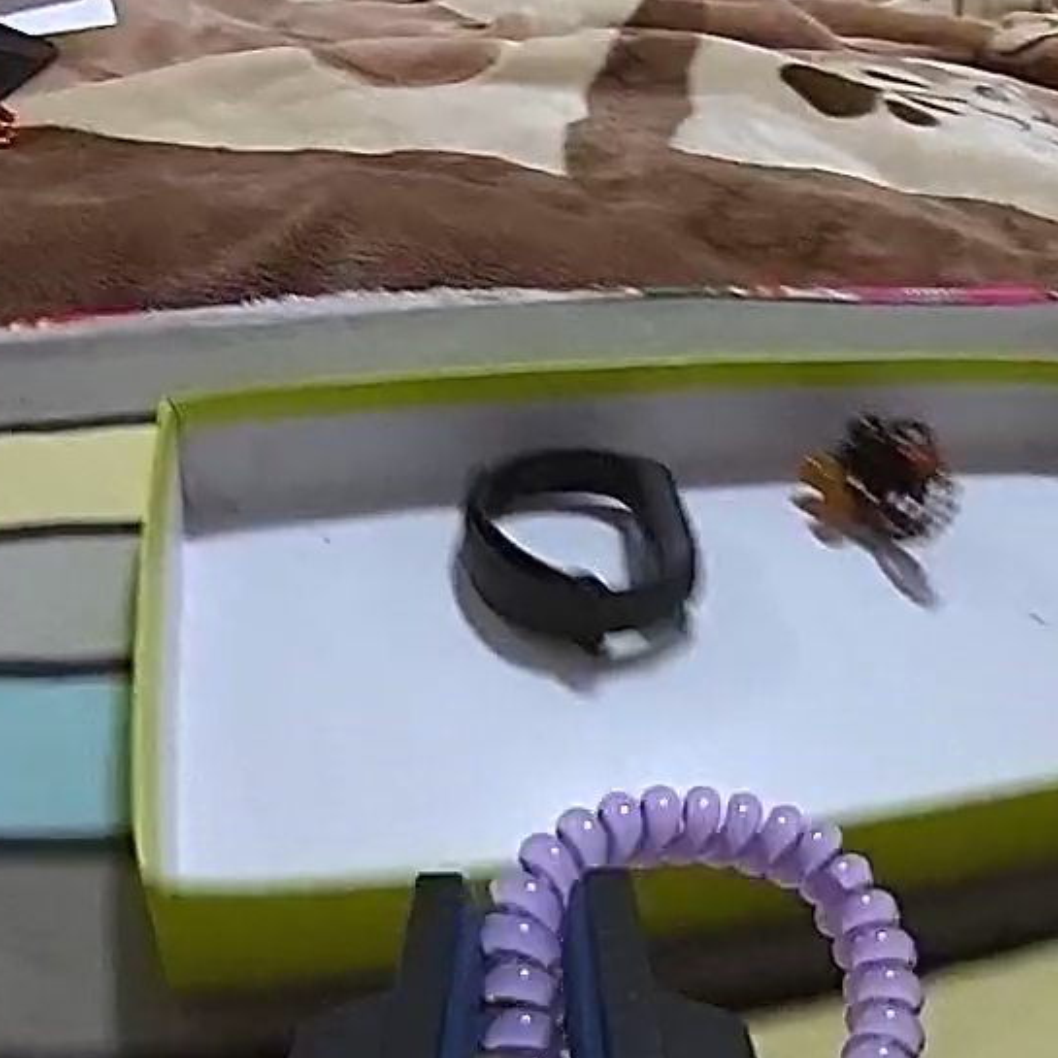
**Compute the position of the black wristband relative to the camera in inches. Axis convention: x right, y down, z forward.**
(0.3, 0.0, 10.5)

